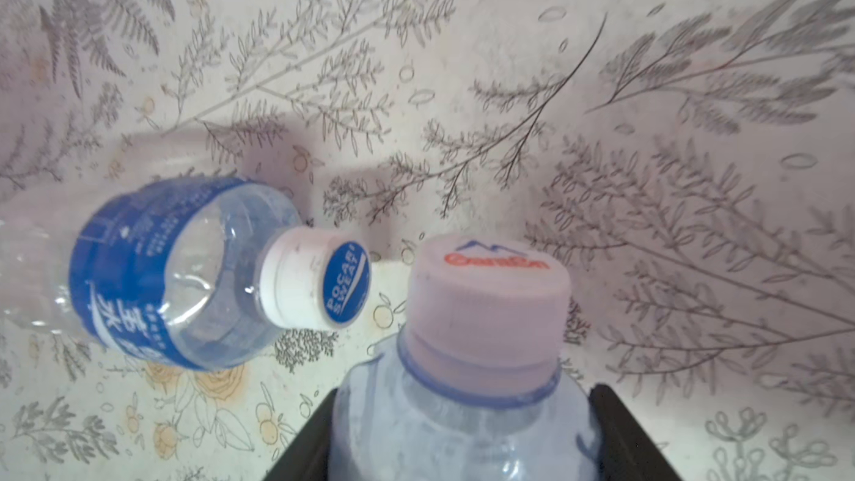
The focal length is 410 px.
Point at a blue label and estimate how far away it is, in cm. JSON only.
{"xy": [126, 238], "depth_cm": 12.8}
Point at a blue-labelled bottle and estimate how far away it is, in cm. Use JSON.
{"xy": [183, 269], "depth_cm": 12.4}
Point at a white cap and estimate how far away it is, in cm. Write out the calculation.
Location: (314, 269)
Opposite edges: (258, 276), (370, 280)
Size in pixels = sqrt((370 - 258)^2 + (280 - 276)^2) = 112 px
True size: about 3.4 cm
Distance = focal length * true size / size in pixels = 410 * 3.4 / 112 = 12.4 cm
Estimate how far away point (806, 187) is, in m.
0.12
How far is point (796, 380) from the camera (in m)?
0.12
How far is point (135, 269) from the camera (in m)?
0.12
